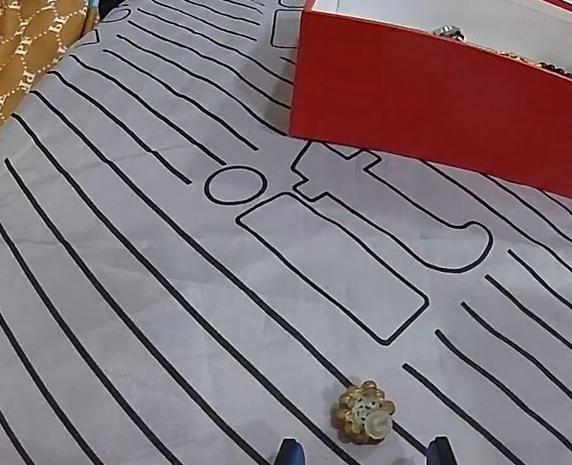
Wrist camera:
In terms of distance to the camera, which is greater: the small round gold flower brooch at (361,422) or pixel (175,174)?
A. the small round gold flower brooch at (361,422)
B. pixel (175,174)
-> B
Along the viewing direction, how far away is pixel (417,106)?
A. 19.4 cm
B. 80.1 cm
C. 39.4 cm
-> A
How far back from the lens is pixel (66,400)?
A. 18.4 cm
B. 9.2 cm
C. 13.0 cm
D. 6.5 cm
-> C
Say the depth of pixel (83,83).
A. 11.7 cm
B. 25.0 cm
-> B
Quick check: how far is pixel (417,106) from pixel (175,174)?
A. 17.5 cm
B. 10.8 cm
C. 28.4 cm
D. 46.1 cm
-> B
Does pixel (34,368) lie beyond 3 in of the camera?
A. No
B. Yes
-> B
